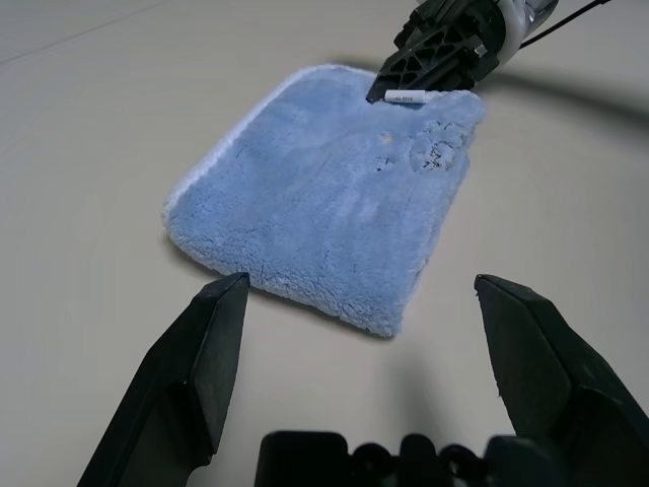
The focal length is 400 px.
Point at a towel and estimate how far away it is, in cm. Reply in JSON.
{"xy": [325, 204], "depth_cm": 20.9}
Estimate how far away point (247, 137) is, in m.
0.243
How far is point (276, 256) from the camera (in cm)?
18.9
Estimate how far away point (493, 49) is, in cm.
28.6
